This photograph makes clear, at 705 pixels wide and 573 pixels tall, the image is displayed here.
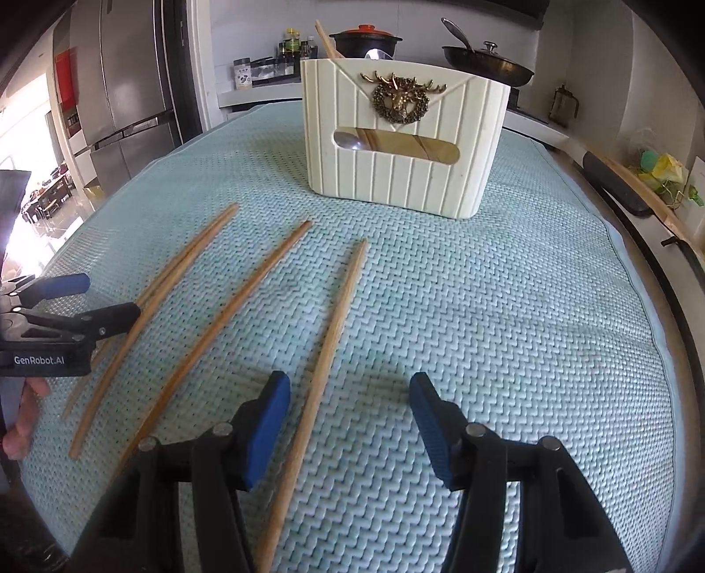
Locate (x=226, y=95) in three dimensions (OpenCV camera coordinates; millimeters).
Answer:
(-382, -657, 596)

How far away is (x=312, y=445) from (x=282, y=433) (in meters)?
0.014

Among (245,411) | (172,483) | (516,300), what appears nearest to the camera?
(172,483)

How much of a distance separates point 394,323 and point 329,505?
3.88 inches

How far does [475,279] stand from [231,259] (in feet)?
0.562

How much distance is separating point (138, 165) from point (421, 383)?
1330 millimetres

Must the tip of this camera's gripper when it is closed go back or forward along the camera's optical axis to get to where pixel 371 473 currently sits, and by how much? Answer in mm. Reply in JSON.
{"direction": "back", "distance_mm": 30}

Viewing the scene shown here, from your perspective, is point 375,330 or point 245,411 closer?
point 245,411

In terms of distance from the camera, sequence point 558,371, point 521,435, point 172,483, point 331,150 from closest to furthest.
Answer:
point 172,483 < point 521,435 < point 558,371 < point 331,150

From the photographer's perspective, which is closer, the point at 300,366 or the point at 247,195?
the point at 300,366

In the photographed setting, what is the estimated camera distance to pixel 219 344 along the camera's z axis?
5.34 inches

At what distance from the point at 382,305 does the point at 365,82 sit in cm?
15.5

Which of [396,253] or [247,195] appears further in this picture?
[247,195]

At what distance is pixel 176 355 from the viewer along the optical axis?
0.132 m

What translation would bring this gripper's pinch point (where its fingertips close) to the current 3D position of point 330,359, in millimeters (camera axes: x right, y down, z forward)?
(-10, -10, 0)

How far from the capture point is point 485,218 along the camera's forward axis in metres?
0.221

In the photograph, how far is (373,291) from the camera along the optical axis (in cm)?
16.4

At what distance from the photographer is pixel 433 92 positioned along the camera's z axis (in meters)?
0.133

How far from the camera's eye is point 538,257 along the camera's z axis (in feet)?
0.615

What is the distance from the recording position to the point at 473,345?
14.0 centimetres

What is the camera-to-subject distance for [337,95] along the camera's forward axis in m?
0.153

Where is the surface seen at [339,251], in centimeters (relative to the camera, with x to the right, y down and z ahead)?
(-0.6, -3.6, 18.2)

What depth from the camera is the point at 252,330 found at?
0.141m

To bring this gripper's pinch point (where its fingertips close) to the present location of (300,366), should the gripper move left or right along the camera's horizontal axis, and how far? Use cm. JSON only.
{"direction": "left", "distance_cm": 2.5}

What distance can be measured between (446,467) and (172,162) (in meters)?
0.507

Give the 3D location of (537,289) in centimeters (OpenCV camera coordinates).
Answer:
(14.2, -1.2, 16.7)

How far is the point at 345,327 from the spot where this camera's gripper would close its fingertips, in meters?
0.029
